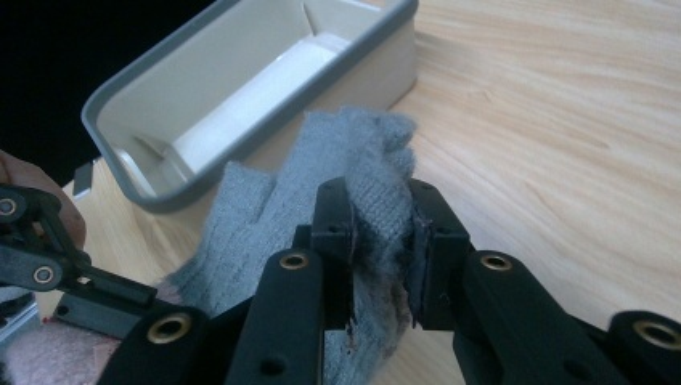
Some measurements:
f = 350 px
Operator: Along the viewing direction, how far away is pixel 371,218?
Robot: 8.9 centimetres.
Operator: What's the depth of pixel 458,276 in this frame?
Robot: 7.5 centimetres.
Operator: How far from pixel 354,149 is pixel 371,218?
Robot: 3.2 centimetres.
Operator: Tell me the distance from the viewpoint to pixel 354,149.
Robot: 11.3 centimetres.
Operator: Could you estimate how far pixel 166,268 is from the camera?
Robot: 29.5 centimetres.
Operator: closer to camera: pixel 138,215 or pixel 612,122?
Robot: Pixel 612,122.
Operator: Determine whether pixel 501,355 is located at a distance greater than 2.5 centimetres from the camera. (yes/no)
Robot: Yes.
